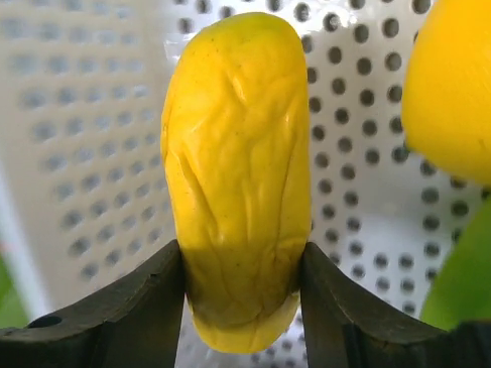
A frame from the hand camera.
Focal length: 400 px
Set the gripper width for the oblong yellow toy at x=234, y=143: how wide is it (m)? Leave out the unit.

0.044

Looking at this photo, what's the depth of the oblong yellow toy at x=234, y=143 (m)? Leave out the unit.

0.111

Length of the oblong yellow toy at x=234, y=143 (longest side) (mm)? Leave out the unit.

113

